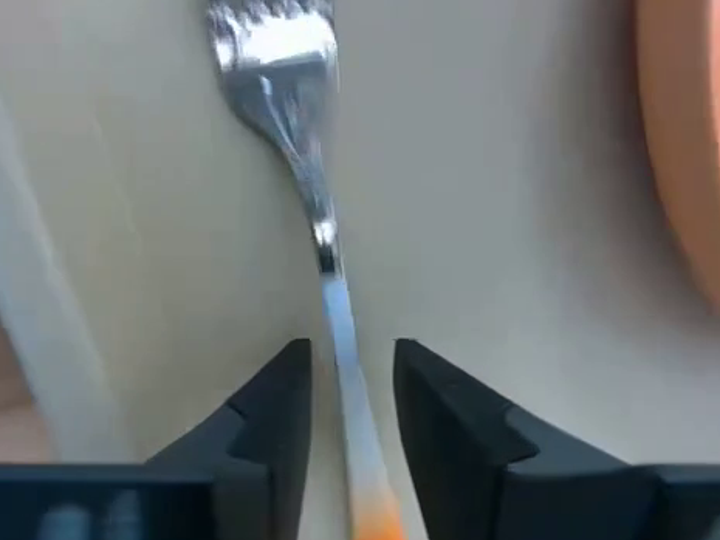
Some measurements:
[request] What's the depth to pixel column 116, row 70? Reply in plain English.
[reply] The camera sees pixel column 116, row 70 at a depth of 83 mm.
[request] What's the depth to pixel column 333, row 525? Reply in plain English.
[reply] The camera sees pixel column 333, row 525 at a depth of 116 mm.
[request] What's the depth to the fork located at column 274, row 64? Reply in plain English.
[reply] The camera sees the fork located at column 274, row 64 at a depth of 93 mm.
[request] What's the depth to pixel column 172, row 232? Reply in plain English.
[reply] The camera sees pixel column 172, row 232 at a depth of 91 mm.
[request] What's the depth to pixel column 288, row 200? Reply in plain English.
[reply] The camera sees pixel column 288, row 200 at a depth of 100 mm.
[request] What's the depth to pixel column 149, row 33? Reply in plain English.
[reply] The camera sees pixel column 149, row 33 at a depth of 85 mm.
